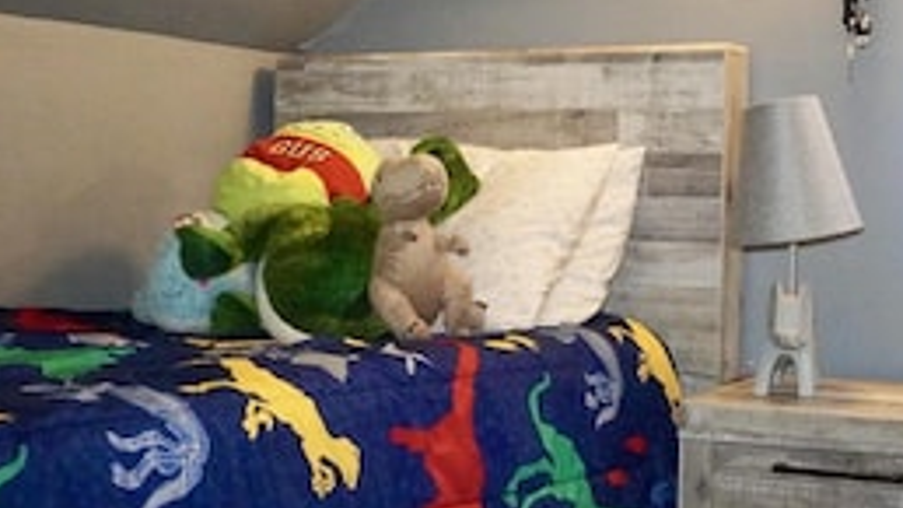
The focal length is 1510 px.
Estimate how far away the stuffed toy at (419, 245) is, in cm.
235.5
